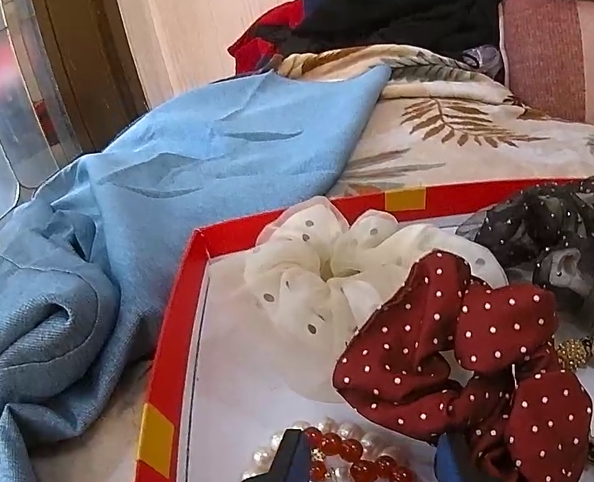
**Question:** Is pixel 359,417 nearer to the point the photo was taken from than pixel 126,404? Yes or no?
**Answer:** Yes

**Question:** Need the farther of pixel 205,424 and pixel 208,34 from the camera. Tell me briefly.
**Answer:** From the camera's viewpoint, the farther of pixel 205,424 and pixel 208,34 is pixel 208,34.

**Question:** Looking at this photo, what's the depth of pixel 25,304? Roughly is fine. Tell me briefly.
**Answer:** Seen from the camera, pixel 25,304 lies at a depth of 15 centimeters.

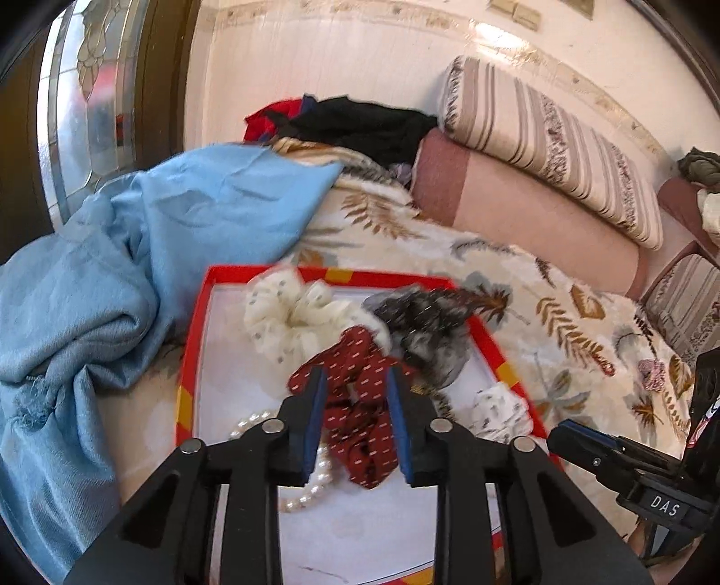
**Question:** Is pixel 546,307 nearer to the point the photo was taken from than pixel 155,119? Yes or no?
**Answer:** Yes

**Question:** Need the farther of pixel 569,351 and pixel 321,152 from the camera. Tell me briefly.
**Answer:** From the camera's viewpoint, the farther of pixel 569,351 and pixel 321,152 is pixel 321,152.

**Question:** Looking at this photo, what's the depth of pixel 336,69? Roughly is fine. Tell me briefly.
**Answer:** Seen from the camera, pixel 336,69 lies at a depth of 62 centimeters.

